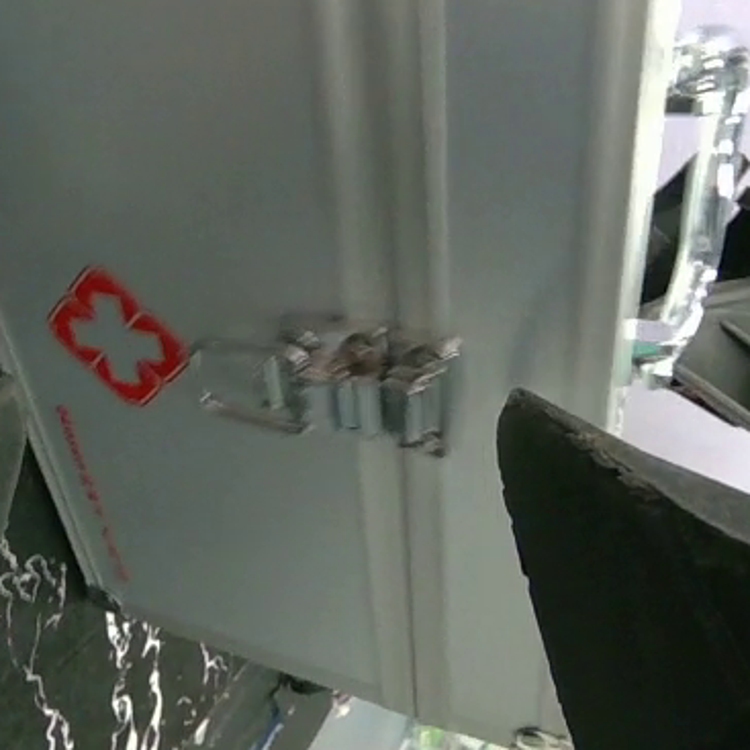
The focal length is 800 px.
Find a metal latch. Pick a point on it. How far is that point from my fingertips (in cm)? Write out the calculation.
Where the fingertips would meet: at (255, 408), depth ≈ 14.9 cm
Metal latch: at (372, 381), depth ≈ 16.5 cm
Forward = object depth - fingertip depth = 16.5 - 14.9 = 1.6 cm
Right of the fingertips ≈ 2.4 cm
Down from the fingertips ≈ -0.3 cm
Total distance = √(forward² + right² + down²) = √(1.6² + 2.4² + (-0.3)²) = 2.9 cm
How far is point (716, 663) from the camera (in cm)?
7.6
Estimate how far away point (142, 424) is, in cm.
20.9
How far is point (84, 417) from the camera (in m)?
0.218
